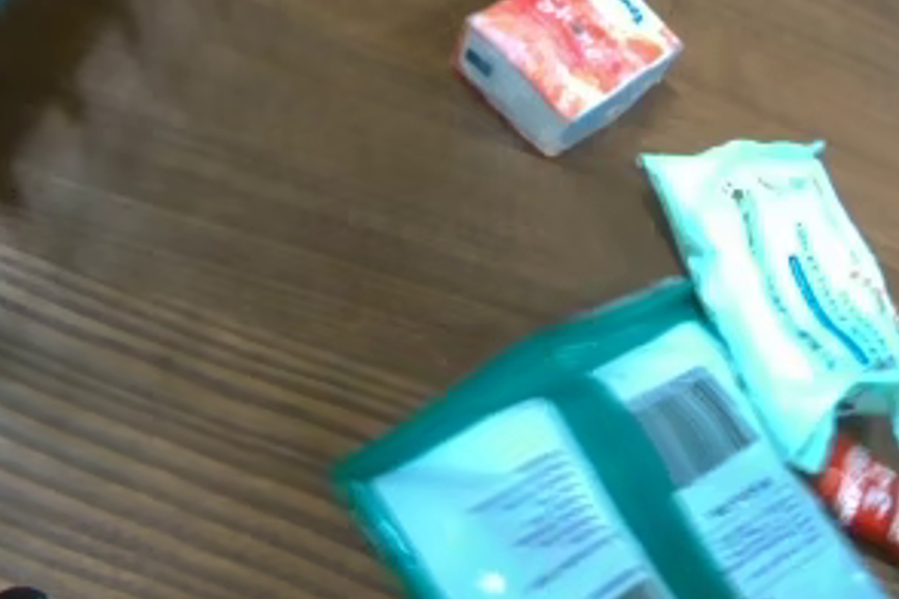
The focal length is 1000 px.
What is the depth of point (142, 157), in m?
0.30
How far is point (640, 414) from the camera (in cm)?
30.2
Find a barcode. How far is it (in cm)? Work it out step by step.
Location: (689, 420)
Endpoints: (669, 383), (717, 465)
Size in the image = √((717 − 669)² + (465 − 383)²) = 95 px
True size ≈ 2.9 cm
Depth = focal length × true size / size in the image = 1000 × 2.9 / 95 = 30.5 cm
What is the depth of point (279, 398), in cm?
28.3
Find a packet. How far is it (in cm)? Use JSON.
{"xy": [778, 258], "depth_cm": 33.5}
